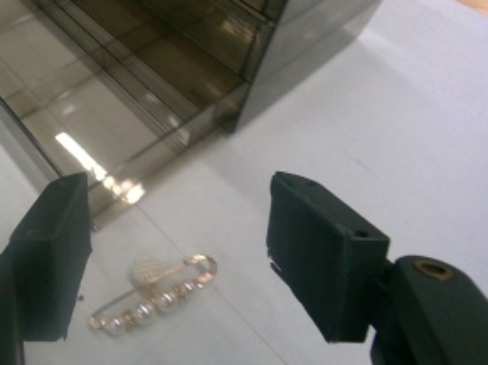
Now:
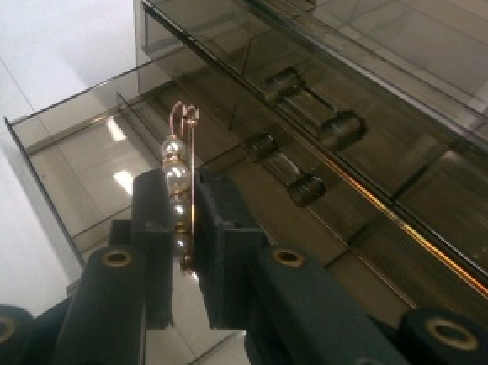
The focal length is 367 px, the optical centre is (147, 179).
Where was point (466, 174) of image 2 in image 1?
out of view
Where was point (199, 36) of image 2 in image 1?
out of view
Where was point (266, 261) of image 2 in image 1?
on the gripper
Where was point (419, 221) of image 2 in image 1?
out of view
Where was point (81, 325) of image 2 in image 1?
on the gripper
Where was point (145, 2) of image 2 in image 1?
out of view
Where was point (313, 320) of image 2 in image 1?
on the gripper
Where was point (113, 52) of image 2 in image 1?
out of view
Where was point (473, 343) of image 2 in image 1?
on the gripper
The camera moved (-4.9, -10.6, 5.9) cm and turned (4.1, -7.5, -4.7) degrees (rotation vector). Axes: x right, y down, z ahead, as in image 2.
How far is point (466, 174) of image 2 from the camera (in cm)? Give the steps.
Same point in image 1: out of view, so can't triangulate
Estimated depth ≈ 9.2 cm
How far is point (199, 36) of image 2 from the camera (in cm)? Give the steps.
Same point in image 1: out of view, so can't triangulate
Estimated depth ≈ 16.0 cm
